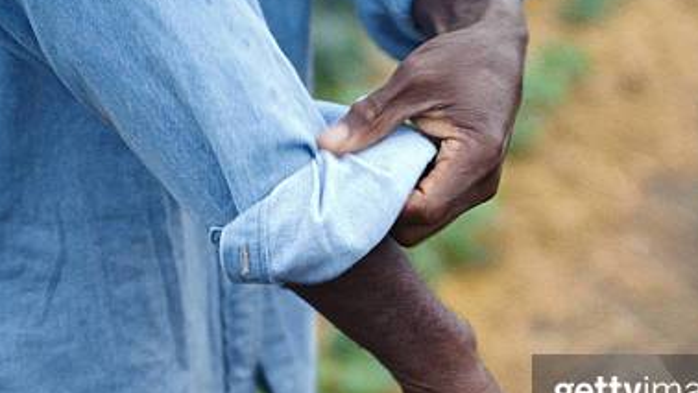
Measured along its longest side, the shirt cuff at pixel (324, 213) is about 0.5ft.
